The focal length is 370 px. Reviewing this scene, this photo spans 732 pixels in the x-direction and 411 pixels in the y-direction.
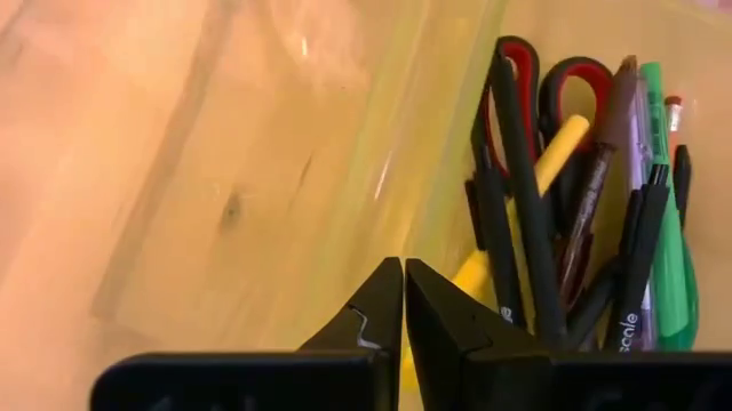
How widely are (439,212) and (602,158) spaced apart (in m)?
0.078

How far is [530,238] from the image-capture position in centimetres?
16.2

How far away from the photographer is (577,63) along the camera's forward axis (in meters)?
0.188

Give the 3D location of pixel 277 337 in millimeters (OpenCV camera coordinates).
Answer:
(-43, 61, 175)

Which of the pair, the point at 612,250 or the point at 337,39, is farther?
the point at 337,39

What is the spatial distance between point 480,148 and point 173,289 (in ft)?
0.547

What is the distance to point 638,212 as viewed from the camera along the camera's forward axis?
0.161 metres

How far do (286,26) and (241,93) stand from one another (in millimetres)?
45

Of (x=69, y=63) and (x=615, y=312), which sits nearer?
(x=615, y=312)

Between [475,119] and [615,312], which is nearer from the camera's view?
[615,312]

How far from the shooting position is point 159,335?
0.174m

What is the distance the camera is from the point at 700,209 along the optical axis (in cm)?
18.9

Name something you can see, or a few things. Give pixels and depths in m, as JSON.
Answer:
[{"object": "school supplies", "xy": [572, 217], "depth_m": 0.172}]

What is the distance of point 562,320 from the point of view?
15.4 centimetres

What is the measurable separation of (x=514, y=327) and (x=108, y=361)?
18.9 centimetres

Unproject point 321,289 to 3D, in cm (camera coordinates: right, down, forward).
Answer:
(-2.3, 3.9, 17.9)

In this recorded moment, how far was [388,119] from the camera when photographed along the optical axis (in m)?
0.194

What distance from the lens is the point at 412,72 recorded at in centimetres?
19.8
